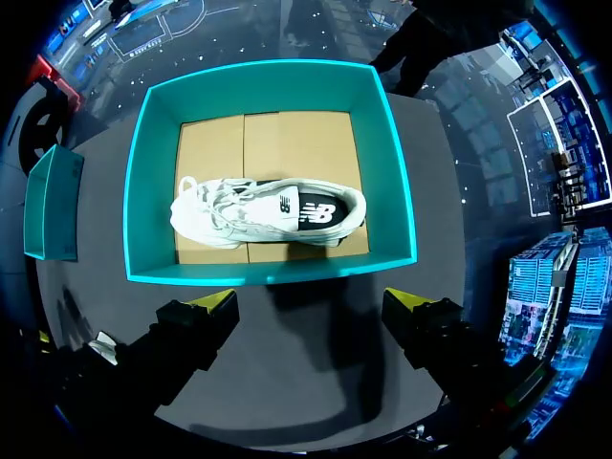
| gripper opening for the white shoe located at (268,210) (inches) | 3 |
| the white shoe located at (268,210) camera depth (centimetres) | 24 |
